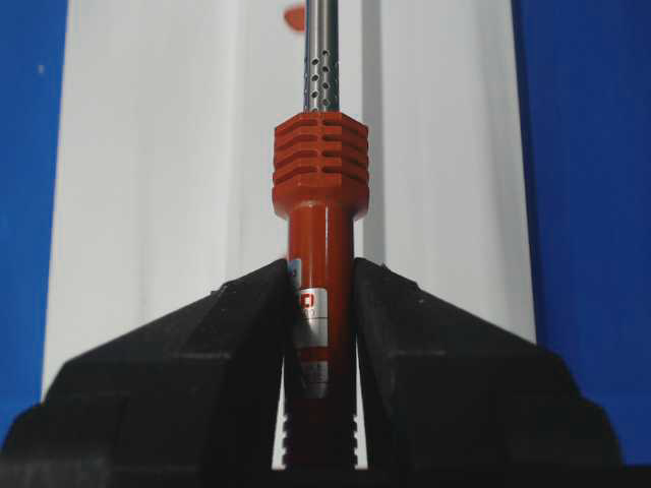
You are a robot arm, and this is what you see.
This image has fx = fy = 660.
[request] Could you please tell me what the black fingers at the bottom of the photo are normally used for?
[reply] Gripping and holding objects
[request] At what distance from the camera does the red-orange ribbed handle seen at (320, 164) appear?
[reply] roughly 156 mm
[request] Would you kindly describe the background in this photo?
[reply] The background is a pale, whitish panel with bright blue areas on either side.
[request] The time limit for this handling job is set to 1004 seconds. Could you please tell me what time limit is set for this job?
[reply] 1004 seconds
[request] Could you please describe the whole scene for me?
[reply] A red-orange tool-like object with a ribbed collar and a perforated metal shaft is held between two black gripper fingers. Behind it is a pale, whitish panel or slab with lengthwise bands. Bright blue areas are visible along both sides.
